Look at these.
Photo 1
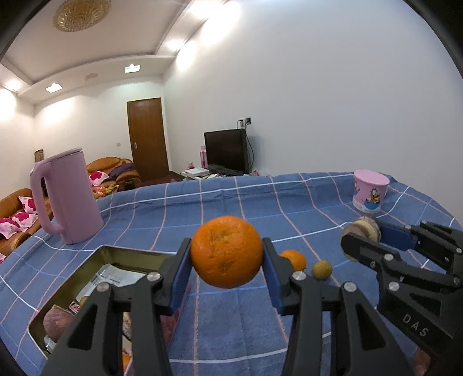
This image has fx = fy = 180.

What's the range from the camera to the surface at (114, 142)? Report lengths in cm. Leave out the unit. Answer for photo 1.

337.5

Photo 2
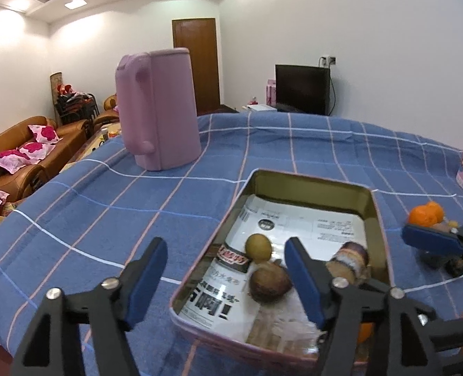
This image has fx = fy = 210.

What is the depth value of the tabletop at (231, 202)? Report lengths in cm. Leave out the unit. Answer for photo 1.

40.5

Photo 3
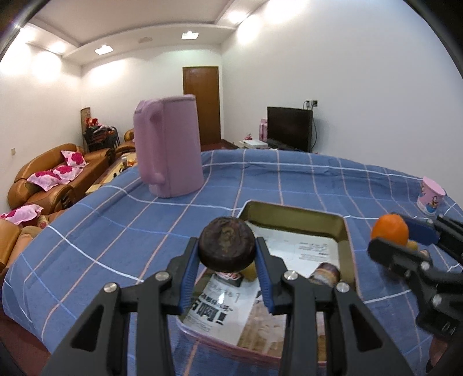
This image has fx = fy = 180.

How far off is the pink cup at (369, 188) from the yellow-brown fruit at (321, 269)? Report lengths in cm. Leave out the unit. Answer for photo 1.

26.1

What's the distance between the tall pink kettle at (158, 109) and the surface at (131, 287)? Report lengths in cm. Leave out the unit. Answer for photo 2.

30.8

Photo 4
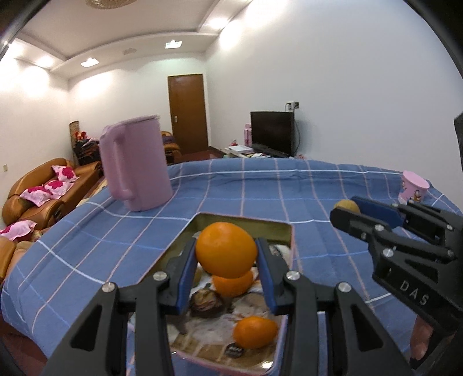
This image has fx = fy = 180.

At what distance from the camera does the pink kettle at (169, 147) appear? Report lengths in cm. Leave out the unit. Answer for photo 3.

32.8

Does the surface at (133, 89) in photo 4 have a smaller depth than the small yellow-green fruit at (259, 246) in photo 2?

no

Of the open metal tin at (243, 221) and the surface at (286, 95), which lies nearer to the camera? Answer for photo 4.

open metal tin at (243, 221)

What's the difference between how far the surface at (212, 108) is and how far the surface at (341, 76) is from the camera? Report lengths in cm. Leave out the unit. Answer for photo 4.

280.3

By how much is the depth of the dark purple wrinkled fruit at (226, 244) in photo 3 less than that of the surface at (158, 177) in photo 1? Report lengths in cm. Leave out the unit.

412.5

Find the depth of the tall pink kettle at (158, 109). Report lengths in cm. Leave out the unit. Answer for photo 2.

31.5

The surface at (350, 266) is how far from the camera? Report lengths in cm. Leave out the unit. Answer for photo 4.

19.5

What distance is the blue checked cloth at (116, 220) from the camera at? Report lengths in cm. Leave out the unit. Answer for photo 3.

28.4

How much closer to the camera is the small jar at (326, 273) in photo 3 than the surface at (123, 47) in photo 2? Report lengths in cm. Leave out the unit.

283.0

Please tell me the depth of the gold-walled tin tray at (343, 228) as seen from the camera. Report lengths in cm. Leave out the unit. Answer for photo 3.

20.0

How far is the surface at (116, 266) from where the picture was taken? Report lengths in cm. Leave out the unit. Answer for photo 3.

19.4

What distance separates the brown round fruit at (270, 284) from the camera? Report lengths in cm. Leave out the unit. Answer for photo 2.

13.7

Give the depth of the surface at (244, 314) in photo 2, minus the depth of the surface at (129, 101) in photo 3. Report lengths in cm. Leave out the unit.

-304.7

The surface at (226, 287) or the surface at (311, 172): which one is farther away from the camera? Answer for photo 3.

surface at (311, 172)

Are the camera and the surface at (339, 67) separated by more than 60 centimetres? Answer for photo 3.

yes

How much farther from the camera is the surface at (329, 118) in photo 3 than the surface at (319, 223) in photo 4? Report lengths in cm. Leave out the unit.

100.5

